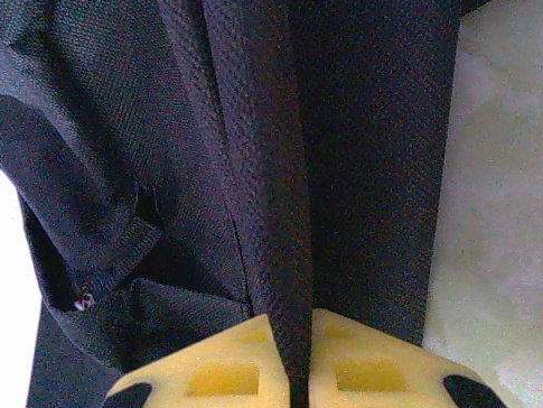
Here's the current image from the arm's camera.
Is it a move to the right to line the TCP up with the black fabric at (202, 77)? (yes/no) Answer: No
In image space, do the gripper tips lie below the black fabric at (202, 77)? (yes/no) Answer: Yes.
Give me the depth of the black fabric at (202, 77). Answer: Maybe 7 centimetres.
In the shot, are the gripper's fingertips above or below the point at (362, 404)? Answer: In the shot, the gripper's fingertips are above the point at (362, 404).
